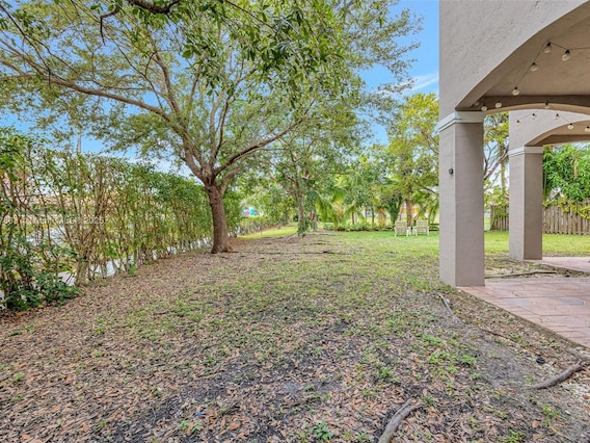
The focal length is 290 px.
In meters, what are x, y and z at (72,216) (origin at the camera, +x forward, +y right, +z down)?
(5.08, -3.77, -0.08)

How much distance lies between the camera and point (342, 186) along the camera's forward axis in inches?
788

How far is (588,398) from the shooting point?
2.16m

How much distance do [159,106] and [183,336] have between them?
20.1 ft

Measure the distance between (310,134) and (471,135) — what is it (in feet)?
15.9

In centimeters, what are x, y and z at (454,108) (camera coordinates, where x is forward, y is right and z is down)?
(488, 271, -191)

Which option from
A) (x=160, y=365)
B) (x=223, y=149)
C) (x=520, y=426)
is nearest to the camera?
(x=520, y=426)

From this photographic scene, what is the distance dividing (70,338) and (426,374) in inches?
149

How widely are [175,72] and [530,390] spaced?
911cm

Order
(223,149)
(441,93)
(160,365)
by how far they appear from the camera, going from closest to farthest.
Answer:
(160,365) < (441,93) < (223,149)

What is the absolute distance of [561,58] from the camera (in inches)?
154

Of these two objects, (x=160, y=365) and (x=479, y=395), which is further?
(x=160, y=365)

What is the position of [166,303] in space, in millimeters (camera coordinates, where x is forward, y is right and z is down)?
(4585, -1976, 1261)

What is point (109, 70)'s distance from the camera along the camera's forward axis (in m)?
6.53

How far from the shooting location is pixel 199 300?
15.5ft

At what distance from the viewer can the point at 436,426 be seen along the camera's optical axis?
1.90m

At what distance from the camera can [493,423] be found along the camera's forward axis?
1.90 metres

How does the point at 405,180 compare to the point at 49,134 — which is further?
the point at 405,180

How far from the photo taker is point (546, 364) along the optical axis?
2.63 meters

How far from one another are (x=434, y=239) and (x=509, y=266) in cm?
658

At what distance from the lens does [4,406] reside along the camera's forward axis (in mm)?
2254

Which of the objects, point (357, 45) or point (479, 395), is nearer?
point (479, 395)

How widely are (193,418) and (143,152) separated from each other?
274 inches
